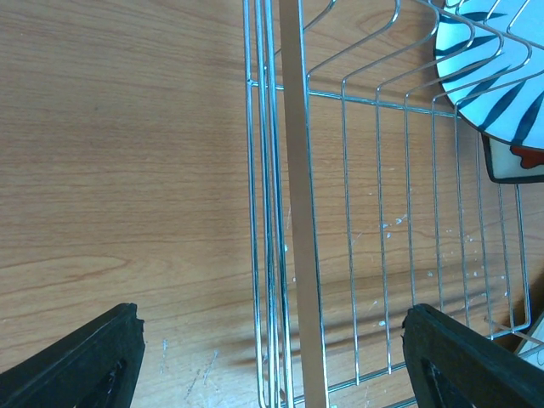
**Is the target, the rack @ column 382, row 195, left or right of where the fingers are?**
Right.

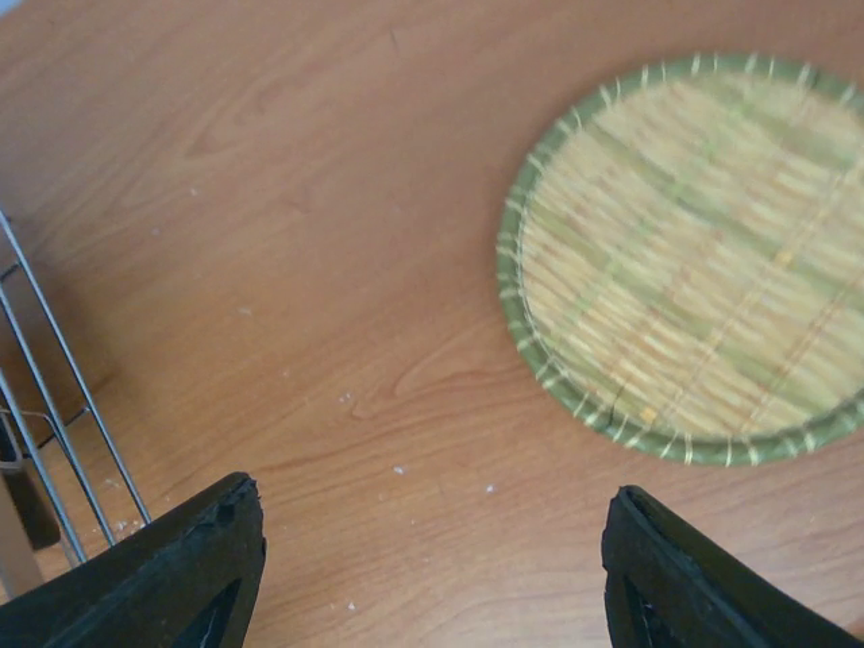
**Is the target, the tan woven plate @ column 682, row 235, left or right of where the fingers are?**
Right.

